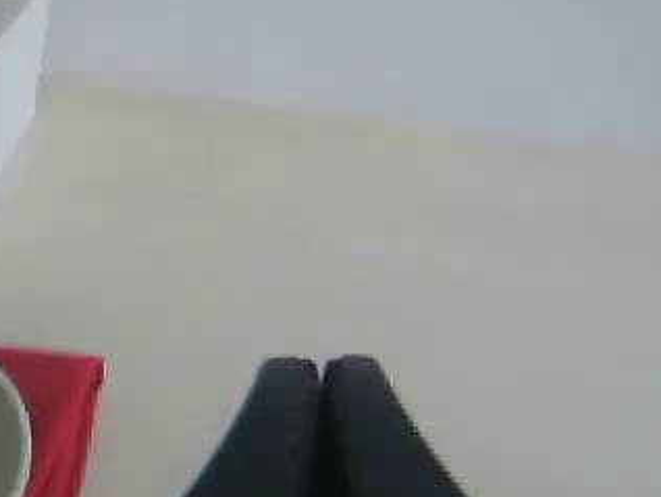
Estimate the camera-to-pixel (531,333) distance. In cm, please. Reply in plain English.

The camera is separated from pixel (531,333) by 53.0 centimetres.

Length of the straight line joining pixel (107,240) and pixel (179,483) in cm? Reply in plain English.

The segment joining pixel (107,240) and pixel (179,483) has a length of 16.9 centimetres.

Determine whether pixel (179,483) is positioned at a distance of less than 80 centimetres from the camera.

yes

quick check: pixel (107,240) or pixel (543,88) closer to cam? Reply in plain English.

Looking at pixel (107,240) and pixel (543,88), the camera sits closer to pixel (107,240).

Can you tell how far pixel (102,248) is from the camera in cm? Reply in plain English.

In camera coordinates, pixel (102,248) has a depth of 51.9 centimetres.

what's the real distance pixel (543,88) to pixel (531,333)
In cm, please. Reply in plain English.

Pixel (543,88) and pixel (531,333) sit about 24.1 centimetres from each other.

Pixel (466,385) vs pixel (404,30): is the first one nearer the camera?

yes

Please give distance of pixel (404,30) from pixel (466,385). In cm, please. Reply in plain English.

The vector from pixel (404,30) to pixel (466,385) has a length of 28.6 centimetres.

